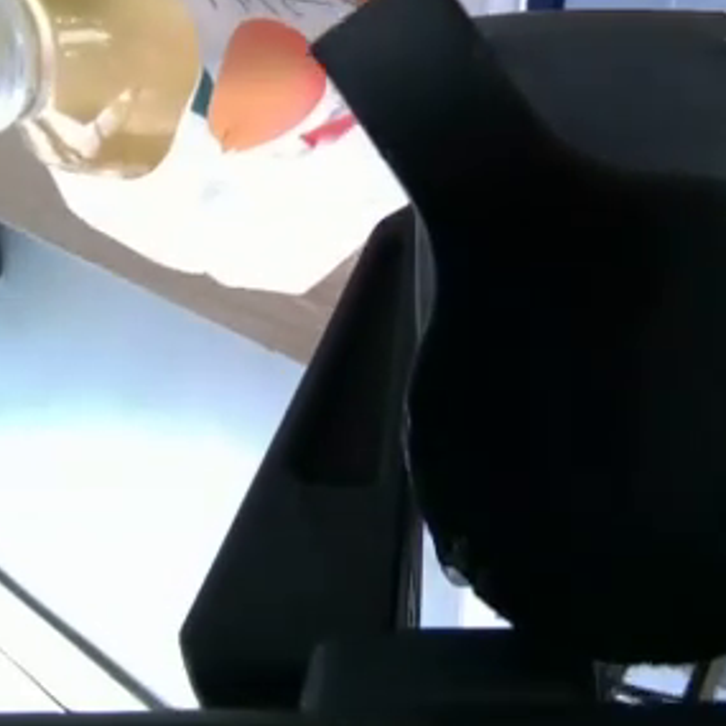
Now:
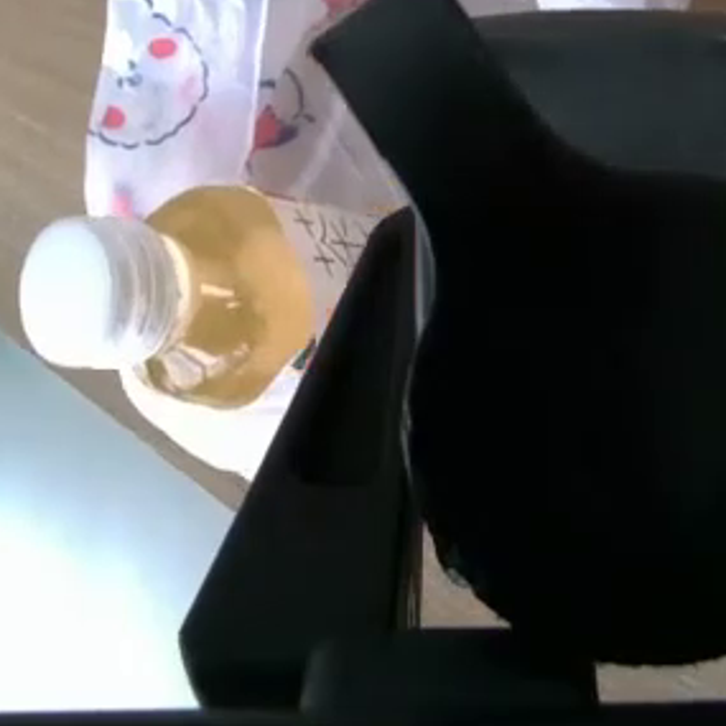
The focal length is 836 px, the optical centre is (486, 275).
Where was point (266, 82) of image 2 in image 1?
out of view
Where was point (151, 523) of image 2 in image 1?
[230, 410]
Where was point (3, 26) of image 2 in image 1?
out of view
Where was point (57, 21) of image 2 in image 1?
out of view
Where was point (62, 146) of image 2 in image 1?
out of view
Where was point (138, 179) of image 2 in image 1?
out of view
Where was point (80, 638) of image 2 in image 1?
[192, 524]
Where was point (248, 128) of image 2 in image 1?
out of view
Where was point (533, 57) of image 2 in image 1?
on the gripper
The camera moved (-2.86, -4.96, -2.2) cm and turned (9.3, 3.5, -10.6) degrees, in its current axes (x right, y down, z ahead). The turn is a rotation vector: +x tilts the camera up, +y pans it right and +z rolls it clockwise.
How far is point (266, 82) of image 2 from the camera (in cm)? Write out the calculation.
Same point in image 1: out of view, so can't triangulate
Depth by eye: about 35.9 cm
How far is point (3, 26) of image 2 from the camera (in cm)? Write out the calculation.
Same point in image 1: out of view, so can't triangulate
Depth by eye: about 52.9 cm
